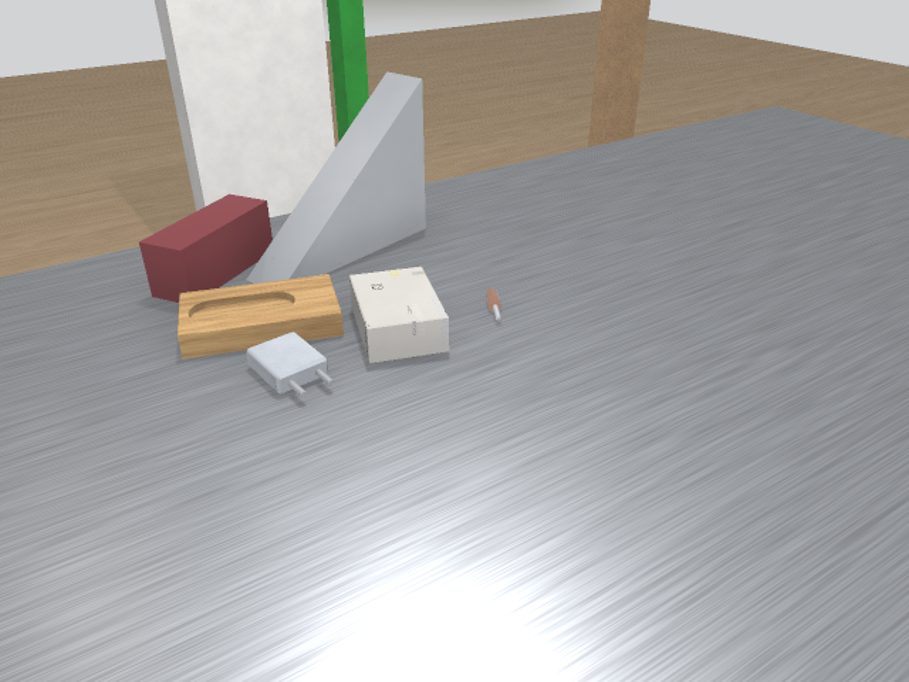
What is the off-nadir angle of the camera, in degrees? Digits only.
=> 58
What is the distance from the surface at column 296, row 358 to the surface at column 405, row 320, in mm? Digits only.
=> 73
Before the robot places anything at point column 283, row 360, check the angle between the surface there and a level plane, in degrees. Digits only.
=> 0
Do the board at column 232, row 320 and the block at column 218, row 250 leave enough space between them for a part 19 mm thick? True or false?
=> False
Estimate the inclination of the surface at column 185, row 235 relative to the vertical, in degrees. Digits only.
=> 90
